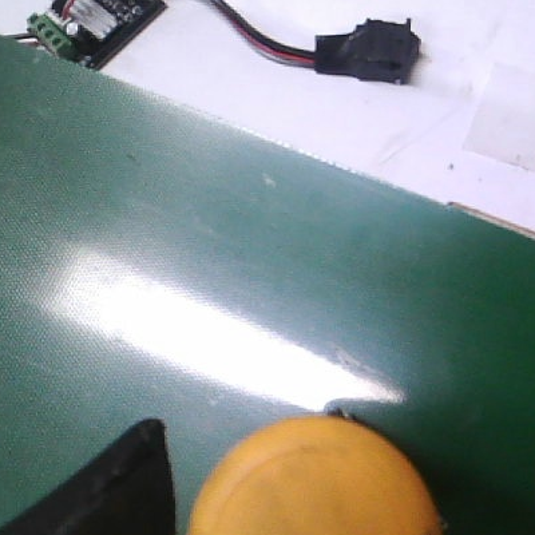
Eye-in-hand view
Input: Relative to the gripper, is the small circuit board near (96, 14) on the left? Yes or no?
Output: Yes
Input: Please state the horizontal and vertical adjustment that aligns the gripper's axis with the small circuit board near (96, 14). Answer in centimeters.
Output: Left 11.0 cm / up 7.9 cm
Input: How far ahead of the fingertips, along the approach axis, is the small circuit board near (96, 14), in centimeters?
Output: 19.8 cm
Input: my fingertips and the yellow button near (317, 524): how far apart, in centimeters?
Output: 1.4 cm
